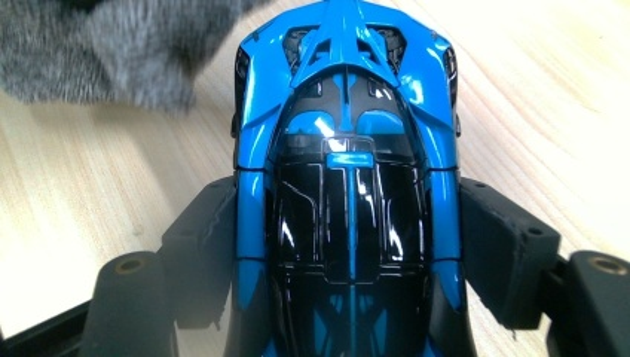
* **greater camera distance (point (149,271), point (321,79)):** point (321,79)
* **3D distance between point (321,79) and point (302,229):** 39 mm
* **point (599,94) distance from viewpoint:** 193 mm
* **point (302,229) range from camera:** 77 mm
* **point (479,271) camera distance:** 76 mm
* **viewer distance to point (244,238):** 79 mm
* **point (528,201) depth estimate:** 171 mm
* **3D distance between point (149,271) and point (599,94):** 252 mm
